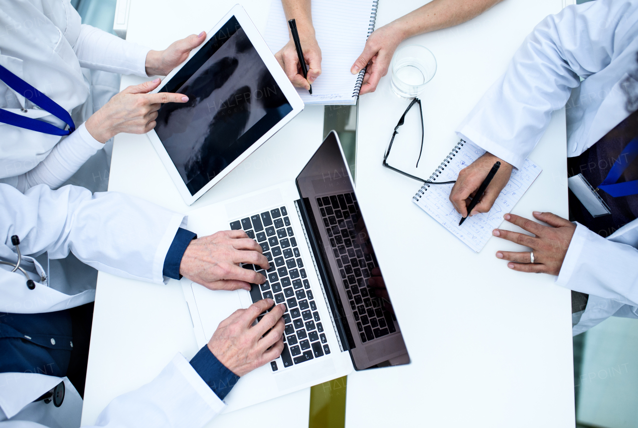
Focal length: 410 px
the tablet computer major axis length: 23.9 centimeters.
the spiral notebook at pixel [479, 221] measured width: 16.6 centimeters.
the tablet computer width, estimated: 16.3 centimeters.
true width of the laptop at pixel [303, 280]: 32.8 centimeters.
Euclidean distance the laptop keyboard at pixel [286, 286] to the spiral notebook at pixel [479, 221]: 29.5 centimeters.
